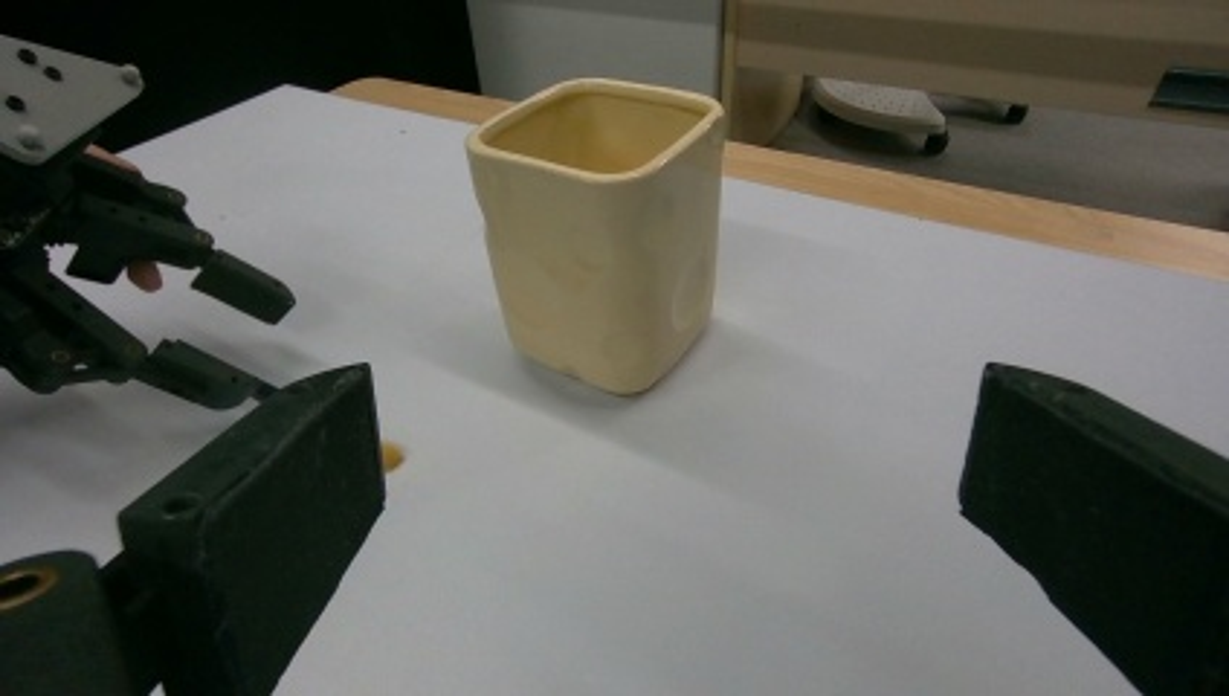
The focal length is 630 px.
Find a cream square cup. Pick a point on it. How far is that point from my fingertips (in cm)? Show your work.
Where the fingertips would meet: pixel (663, 384), depth ≈ 11.2 cm
Cream square cup: pixel (621, 192), depth ≈ 21.0 cm
Forward = object depth - fingertip depth = 21.0 - 11.2 = 9.8 cm
Right of the fingertips ≈ -0.6 cm
Down from the fingertips ≈ -5.8 cm
Straight-line distance = √(forward² + right² + down²) = √(9.8² + (-0.6)² + (-5.8)²) = 11.4 cm
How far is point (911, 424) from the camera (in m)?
0.259
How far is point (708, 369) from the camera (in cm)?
29.1
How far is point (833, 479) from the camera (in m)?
0.242
